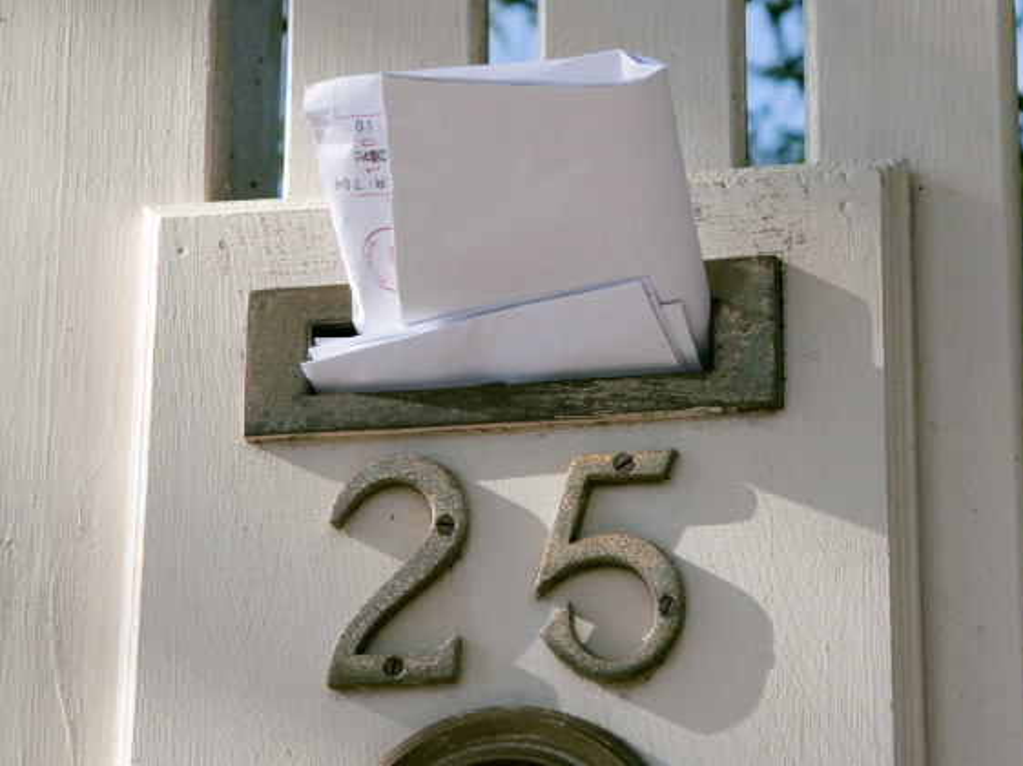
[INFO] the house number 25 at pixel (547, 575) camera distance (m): 1.07
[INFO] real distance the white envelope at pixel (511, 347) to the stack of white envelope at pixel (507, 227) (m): 0.06
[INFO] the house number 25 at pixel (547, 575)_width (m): 0.15
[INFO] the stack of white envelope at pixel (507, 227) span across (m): 0.16
